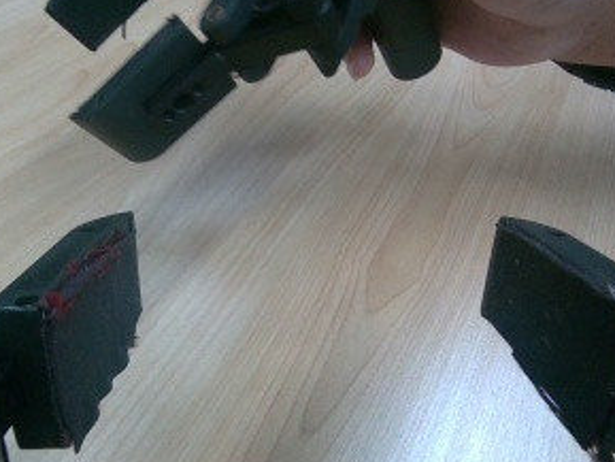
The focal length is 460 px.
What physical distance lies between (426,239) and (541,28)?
101 millimetres

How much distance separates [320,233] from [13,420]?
172 millimetres

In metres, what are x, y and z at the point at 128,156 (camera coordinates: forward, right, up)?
(0.126, -0.050, 0.021)

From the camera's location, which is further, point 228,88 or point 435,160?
point 435,160

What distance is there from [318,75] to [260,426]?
0.226 metres

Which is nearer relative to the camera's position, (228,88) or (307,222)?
(228,88)

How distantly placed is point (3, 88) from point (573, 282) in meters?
0.307

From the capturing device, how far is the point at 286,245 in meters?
0.219

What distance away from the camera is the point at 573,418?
81 millimetres

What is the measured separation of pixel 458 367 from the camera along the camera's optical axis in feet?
0.631

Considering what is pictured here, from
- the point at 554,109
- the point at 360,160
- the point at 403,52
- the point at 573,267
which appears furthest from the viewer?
the point at 554,109

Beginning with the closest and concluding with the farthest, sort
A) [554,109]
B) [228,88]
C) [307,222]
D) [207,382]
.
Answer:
[228,88]
[207,382]
[307,222]
[554,109]

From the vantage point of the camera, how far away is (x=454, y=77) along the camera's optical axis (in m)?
0.325

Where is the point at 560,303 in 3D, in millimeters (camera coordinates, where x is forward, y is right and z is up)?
(83, 43, -12)

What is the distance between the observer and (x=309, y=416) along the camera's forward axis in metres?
0.172

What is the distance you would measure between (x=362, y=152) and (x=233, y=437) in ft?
0.547

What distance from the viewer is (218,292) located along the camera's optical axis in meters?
0.198

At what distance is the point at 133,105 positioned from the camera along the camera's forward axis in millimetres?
116

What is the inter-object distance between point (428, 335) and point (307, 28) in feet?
0.460

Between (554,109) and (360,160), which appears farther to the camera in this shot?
(554,109)

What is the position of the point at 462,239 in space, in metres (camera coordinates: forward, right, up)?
(0.236, 0.076, -0.004)

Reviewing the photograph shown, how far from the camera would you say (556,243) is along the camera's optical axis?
89 mm

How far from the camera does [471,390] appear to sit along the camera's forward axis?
187 mm
